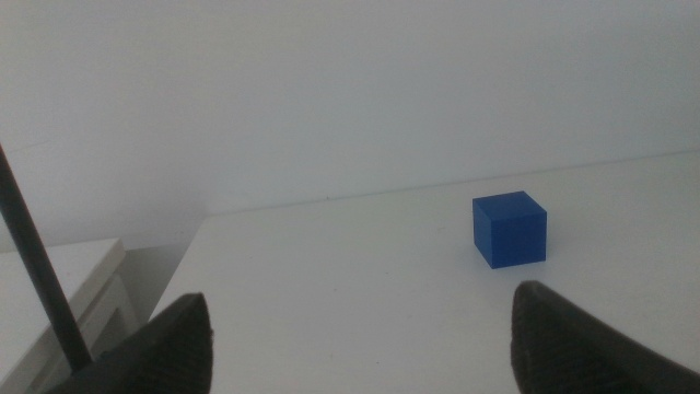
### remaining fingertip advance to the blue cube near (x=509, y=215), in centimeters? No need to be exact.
29

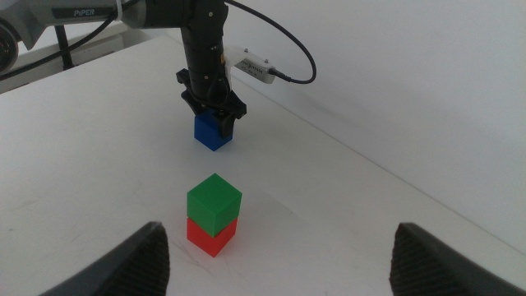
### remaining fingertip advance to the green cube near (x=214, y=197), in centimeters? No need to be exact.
31

